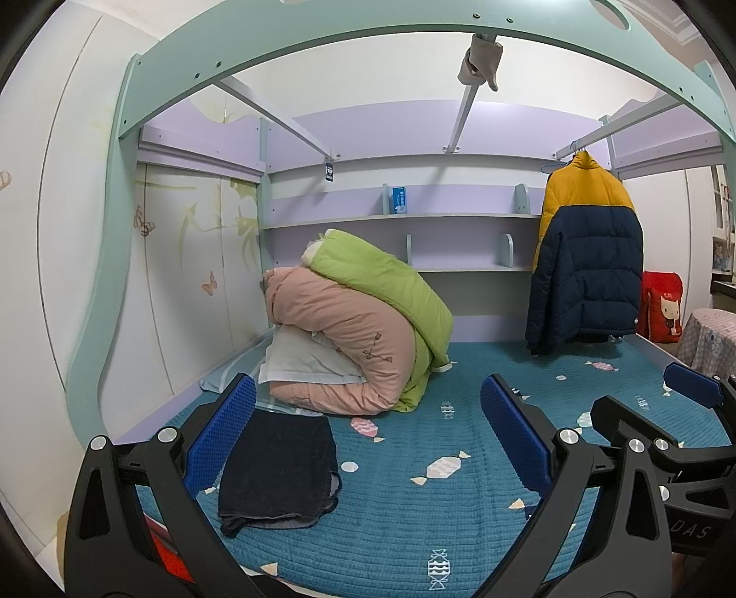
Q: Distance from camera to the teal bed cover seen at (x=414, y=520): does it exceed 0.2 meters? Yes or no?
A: Yes
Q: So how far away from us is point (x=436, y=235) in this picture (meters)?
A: Approximately 1.218 meters
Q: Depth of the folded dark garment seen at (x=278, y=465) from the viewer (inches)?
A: Approximately 20.5 inches
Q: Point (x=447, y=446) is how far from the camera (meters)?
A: Approximately 0.666 meters
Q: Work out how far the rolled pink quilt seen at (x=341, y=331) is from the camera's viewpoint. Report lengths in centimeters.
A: Approximately 82.7 centimeters
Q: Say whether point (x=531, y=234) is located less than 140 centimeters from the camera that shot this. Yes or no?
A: Yes
